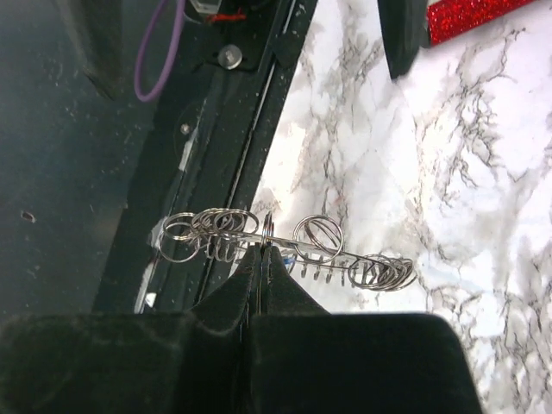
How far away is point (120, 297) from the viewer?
0.399 m

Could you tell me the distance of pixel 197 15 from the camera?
0.420 m

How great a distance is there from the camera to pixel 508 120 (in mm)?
336

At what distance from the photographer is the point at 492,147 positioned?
1.102 ft

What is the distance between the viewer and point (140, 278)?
0.397 metres

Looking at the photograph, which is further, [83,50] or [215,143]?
[215,143]

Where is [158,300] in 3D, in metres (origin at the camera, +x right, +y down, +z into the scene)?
(-0.140, 0.107, 0.392)

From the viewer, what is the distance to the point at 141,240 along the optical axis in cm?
40.2

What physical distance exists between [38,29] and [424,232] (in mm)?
576

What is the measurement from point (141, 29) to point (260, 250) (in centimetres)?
42.3

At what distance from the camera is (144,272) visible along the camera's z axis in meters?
0.397

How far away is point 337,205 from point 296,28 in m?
0.216

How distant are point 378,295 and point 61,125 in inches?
17.70

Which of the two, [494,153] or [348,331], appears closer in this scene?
[348,331]

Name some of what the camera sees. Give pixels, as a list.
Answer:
- keyring (379, 274)

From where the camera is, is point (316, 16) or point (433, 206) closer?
point (433, 206)

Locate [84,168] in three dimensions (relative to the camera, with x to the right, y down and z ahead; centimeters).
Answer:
(-24.8, -5.2, 43.1)

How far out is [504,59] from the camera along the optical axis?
0.343m
